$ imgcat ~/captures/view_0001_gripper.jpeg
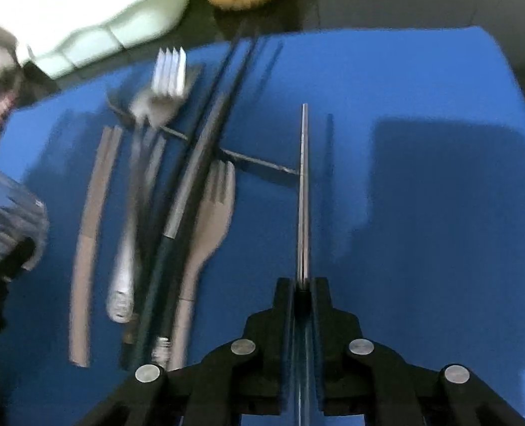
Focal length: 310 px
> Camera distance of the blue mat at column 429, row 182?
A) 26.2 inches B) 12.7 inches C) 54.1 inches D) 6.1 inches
D) 6.1 inches
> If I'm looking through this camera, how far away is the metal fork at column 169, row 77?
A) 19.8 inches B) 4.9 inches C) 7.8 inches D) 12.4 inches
C) 7.8 inches
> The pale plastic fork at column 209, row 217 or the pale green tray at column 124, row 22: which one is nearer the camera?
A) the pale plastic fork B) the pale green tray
A) the pale plastic fork
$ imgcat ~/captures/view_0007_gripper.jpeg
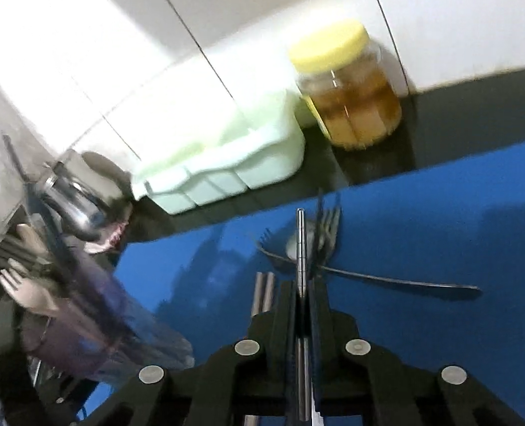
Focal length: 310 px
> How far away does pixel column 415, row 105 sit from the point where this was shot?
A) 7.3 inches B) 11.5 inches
B) 11.5 inches
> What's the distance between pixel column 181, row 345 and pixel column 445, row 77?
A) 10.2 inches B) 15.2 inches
B) 15.2 inches
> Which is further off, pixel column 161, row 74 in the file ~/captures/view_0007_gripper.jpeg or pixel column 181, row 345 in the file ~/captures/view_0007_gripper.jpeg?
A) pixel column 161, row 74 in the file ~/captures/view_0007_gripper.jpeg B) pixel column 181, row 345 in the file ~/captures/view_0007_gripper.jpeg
A) pixel column 161, row 74 in the file ~/captures/view_0007_gripper.jpeg
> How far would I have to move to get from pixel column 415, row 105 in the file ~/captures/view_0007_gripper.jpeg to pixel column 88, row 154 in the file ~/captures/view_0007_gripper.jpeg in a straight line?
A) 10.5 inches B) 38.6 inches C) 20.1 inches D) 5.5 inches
C) 20.1 inches
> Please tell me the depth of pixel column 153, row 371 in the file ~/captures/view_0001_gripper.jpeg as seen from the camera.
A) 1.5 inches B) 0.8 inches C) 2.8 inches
C) 2.8 inches
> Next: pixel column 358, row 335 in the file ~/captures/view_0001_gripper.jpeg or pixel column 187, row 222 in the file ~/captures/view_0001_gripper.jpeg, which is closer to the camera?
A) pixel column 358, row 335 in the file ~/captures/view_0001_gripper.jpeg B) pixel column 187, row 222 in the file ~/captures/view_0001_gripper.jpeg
A) pixel column 358, row 335 in the file ~/captures/view_0001_gripper.jpeg
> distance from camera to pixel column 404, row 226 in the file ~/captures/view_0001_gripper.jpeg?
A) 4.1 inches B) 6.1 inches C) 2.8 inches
B) 6.1 inches
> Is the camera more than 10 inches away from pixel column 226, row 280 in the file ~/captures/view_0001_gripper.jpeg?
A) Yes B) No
B) No
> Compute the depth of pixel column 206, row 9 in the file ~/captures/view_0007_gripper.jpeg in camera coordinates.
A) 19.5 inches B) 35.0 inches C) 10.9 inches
C) 10.9 inches
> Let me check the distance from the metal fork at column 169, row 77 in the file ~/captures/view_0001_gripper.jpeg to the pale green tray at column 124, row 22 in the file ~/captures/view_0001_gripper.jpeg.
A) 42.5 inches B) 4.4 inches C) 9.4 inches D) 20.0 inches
B) 4.4 inches
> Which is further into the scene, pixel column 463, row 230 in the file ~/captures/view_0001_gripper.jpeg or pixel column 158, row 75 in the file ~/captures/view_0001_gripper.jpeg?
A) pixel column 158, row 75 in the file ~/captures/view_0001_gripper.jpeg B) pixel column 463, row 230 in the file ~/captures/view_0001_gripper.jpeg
A) pixel column 158, row 75 in the file ~/captures/view_0001_gripper.jpeg
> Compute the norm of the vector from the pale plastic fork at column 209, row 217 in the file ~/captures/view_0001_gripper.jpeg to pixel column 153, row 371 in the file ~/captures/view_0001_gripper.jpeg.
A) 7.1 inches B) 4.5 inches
B) 4.5 inches
